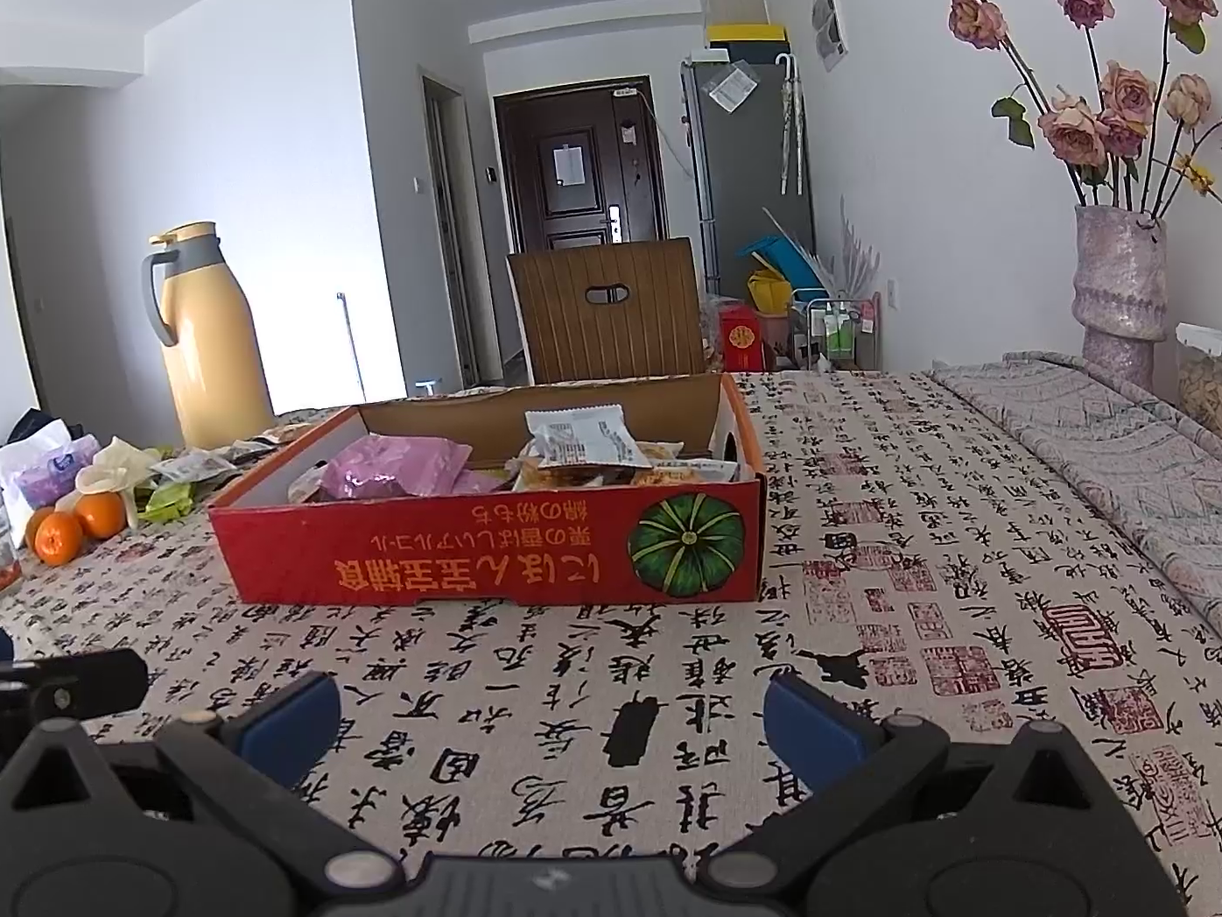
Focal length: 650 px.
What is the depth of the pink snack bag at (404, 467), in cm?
43.0
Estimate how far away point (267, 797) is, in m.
0.065
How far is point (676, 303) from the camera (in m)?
1.303
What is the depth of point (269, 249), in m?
2.745
